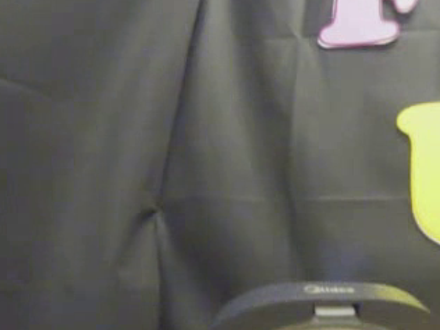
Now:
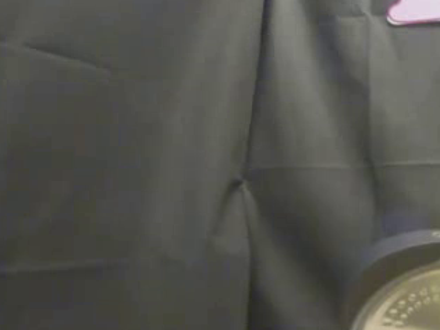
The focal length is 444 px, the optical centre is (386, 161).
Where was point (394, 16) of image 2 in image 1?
[326, 38]
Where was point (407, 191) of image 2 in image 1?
[327, 229]
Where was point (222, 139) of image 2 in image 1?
[137, 165]
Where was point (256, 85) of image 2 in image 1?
[180, 108]
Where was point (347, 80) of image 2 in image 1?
[271, 105]
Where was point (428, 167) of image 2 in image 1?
[351, 204]
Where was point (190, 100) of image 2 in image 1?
[105, 122]
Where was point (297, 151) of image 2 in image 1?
[214, 180]
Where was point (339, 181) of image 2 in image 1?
[255, 215]
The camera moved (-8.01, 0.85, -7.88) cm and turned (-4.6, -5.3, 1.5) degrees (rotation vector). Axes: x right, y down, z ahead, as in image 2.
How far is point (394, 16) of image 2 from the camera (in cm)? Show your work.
Same point in image 1: (326, 38)
Lens distortion: too large to triangulate
Depth: about 109.4 cm
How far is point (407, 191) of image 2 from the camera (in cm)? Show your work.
Same point in image 1: (327, 229)
Lens distortion: too large to triangulate
Depth: about 96.8 cm
